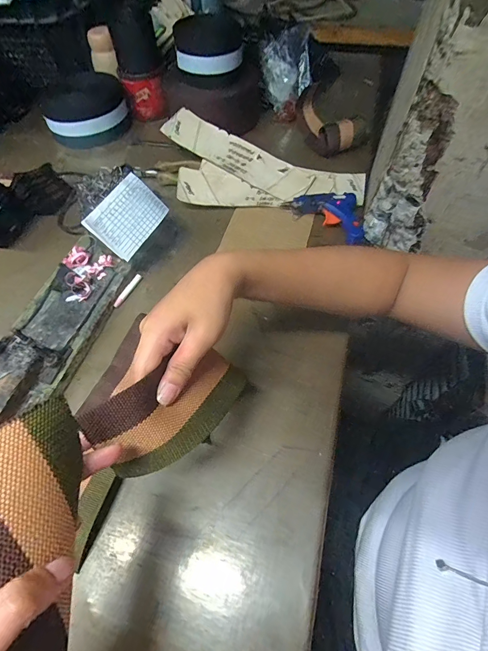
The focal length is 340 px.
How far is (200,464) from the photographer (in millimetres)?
361

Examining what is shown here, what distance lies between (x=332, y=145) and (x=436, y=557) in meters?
0.654

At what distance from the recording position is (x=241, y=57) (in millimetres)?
658

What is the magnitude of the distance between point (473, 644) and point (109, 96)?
0.990 m

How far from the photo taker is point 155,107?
728mm

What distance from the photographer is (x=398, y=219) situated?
18.11 inches

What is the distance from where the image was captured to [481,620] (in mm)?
192

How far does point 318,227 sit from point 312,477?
37.2cm

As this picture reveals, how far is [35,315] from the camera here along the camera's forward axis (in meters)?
0.451

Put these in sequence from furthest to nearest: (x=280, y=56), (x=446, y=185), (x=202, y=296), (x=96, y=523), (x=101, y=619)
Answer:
(x=280, y=56)
(x=446, y=185)
(x=96, y=523)
(x=101, y=619)
(x=202, y=296)

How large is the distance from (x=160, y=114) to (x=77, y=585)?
824 mm

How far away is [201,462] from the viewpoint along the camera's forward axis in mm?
362

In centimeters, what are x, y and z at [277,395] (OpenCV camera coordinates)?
(3.9, 8.3, 39.8)

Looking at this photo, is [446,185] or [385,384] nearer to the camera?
[446,185]

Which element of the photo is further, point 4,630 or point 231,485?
point 231,485

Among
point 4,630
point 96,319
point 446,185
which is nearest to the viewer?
point 4,630

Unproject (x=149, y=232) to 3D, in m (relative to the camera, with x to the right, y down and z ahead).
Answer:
(-0.131, -0.129, 0.460)

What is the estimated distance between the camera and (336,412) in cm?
38.4

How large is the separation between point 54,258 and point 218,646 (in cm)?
51.9

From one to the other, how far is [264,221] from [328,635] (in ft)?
1.791

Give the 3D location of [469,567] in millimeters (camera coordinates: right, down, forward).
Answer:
(143, 154, 214)

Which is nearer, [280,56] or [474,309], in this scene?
[474,309]

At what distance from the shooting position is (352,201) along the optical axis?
556 mm
